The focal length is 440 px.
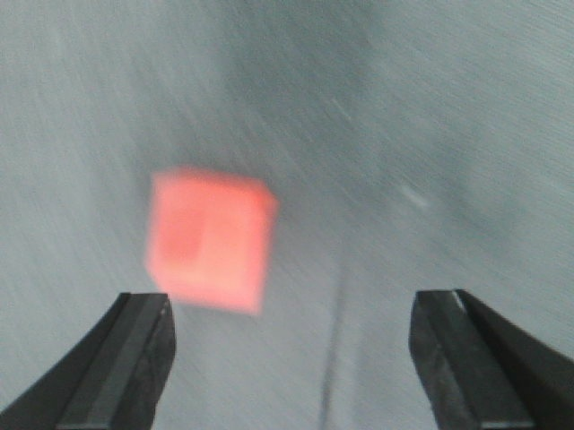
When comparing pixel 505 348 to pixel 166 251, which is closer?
pixel 505 348

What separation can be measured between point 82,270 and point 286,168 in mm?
97

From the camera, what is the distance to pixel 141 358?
90 millimetres

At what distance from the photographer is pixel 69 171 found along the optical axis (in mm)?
183

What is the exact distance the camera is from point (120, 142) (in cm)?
17.8

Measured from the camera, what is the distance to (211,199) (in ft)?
0.50

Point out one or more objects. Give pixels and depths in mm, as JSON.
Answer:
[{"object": "block", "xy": [212, 241], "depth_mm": 155}]

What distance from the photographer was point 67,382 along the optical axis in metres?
0.08

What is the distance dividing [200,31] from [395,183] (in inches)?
3.81

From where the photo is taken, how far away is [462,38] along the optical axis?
168 mm

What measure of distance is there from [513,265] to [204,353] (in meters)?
0.14

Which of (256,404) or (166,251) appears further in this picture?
(256,404)

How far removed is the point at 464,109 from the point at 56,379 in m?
0.16

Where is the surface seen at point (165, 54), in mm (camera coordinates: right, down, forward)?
(-47, -57, 173)

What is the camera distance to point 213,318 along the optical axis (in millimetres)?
191

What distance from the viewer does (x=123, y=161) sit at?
18.0 cm

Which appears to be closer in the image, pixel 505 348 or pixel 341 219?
pixel 505 348

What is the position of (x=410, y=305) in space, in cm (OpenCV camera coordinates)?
(5.2, 4.4, 18.6)
